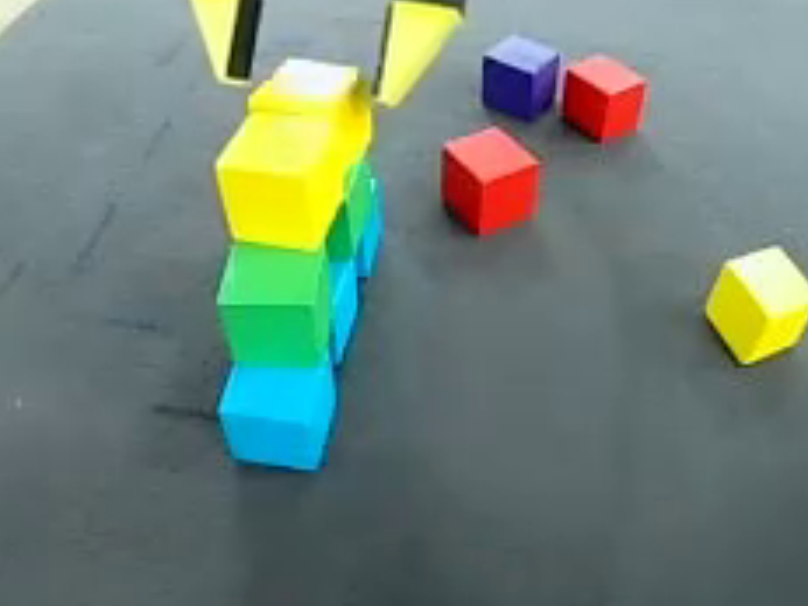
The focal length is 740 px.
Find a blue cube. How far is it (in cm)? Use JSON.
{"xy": [278, 411], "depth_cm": 22.9}
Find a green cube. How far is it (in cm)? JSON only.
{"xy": [278, 292], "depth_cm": 21.8}
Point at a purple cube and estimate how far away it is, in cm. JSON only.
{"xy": [519, 64], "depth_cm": 33.5}
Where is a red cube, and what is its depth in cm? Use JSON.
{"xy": [487, 169], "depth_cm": 29.0}
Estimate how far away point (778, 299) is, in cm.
23.2
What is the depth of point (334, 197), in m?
0.232
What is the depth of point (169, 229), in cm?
33.5
